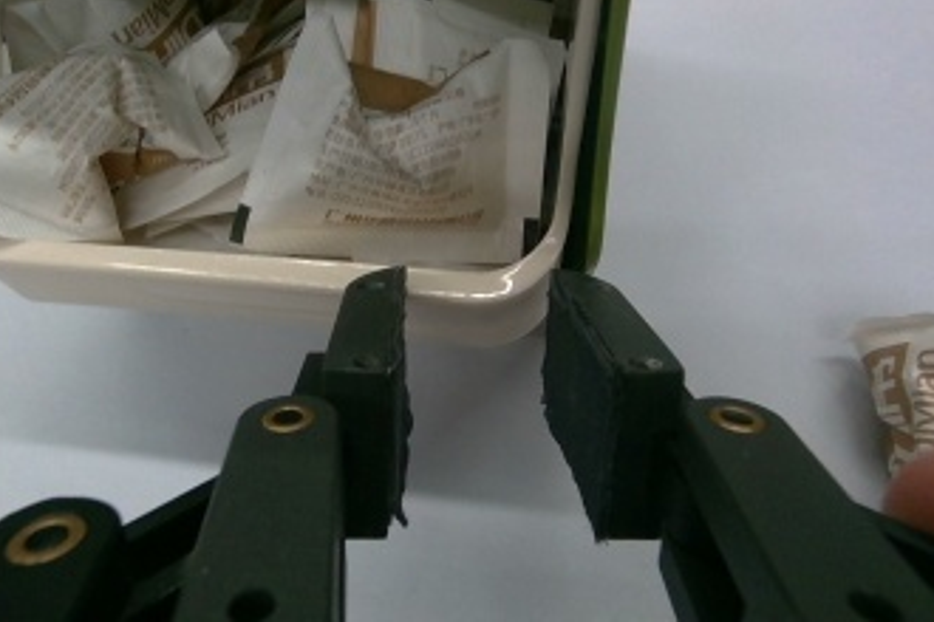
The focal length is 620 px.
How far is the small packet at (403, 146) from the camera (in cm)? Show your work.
Actual span ≈ 4.3 cm
Edge pixels: (267, 132), (543, 162)
Span in the image = √((543 - 267)² + (162 - 132)²) = 278 px
Distance = focal length · actual span / span in the image = 620 · 4.3 / 278 = 9.6 cm
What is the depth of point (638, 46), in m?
0.226
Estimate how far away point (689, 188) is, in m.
0.188
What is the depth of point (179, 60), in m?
0.154
